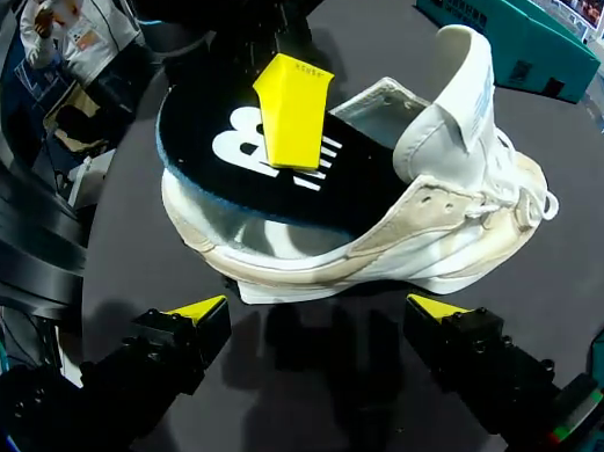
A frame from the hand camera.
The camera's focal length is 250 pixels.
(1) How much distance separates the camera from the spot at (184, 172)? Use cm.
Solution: 6.4 cm.
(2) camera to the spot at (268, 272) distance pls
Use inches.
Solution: 4.4 in.
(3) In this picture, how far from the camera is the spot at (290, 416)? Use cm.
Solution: 15.0 cm.
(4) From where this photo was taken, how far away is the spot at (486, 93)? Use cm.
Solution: 5.7 cm.
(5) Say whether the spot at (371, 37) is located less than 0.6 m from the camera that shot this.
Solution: Yes.
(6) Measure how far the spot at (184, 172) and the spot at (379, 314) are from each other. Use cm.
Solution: 16.4 cm.
